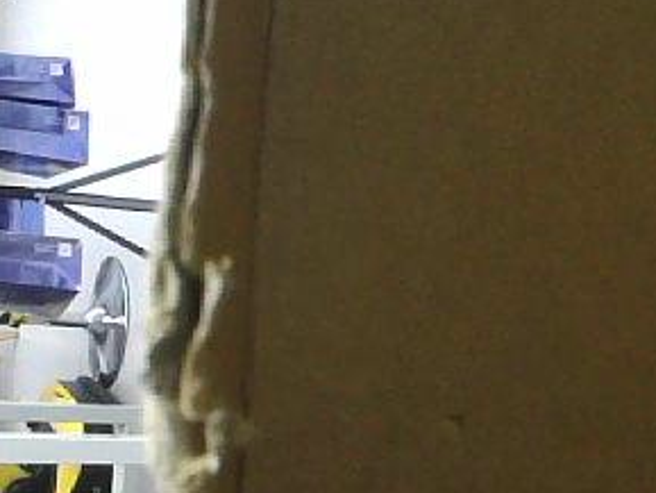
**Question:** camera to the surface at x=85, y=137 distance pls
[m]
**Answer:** 2.250 m

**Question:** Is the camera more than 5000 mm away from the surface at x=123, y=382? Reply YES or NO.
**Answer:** NO

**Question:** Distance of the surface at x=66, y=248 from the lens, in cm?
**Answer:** 221.6 cm

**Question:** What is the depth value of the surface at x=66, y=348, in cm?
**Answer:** 379.6 cm

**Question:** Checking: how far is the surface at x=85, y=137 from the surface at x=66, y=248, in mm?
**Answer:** 231 mm

